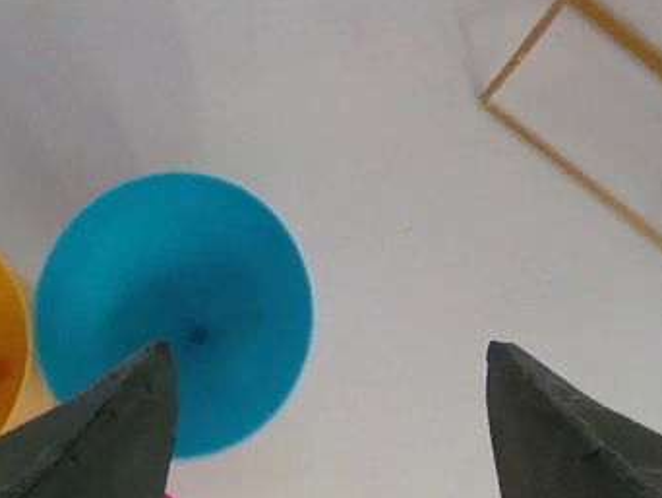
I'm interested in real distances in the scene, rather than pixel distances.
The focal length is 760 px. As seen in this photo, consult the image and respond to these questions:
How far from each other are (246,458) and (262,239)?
176 millimetres

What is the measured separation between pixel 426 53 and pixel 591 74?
9.8 centimetres

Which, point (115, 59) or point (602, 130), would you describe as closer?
point (115, 59)

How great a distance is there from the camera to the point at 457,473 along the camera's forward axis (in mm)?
386

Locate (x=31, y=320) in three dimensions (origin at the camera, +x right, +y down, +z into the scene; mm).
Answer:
(-85, 20, 214)

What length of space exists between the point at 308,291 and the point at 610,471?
0.151 metres

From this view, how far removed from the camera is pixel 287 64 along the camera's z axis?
0.413 meters

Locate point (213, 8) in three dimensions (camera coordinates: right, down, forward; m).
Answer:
(-0.064, -0.130, 0.413)

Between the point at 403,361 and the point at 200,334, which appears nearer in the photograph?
the point at 200,334

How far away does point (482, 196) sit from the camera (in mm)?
414

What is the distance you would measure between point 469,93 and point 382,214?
0.285ft

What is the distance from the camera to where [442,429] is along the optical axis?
389mm

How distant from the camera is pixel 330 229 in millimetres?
400

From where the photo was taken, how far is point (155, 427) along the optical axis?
0.426 feet

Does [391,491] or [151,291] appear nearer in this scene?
[151,291]

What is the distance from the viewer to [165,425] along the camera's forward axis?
0.138 metres

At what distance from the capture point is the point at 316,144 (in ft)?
1.336
